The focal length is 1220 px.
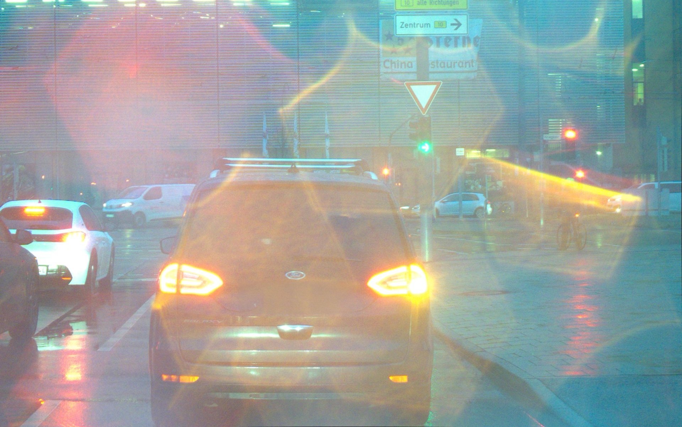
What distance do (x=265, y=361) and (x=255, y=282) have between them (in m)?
0.47

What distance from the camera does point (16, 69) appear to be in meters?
25.6

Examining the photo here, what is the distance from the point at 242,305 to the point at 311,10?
2028 centimetres

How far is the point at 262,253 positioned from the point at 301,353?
0.67 meters

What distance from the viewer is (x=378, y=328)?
283 inches

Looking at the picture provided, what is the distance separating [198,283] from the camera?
7.18 meters

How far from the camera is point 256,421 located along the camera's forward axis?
7.10 metres

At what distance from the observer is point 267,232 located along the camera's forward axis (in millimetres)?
7152

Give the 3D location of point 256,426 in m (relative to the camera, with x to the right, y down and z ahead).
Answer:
(-0.47, 1.25, 7.04)

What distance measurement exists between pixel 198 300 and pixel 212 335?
221mm

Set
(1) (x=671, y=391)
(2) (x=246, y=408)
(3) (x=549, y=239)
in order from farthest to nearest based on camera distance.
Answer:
(3) (x=549, y=239) → (1) (x=671, y=391) → (2) (x=246, y=408)

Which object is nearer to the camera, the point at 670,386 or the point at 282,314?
the point at 282,314

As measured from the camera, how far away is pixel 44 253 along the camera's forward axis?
17.4 metres

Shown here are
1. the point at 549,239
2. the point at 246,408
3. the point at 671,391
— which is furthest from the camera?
the point at 549,239

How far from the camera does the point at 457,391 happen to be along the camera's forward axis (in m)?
7.15

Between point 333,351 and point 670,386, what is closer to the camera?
point 333,351

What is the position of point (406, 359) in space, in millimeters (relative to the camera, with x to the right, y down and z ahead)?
(403, 889, 7231)

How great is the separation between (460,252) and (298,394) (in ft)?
4.16

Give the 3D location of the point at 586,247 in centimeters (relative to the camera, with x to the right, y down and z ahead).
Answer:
(642, 100, 3149)

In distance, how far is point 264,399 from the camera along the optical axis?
7.06 meters

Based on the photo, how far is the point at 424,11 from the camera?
26.7m

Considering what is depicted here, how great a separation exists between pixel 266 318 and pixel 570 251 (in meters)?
20.3
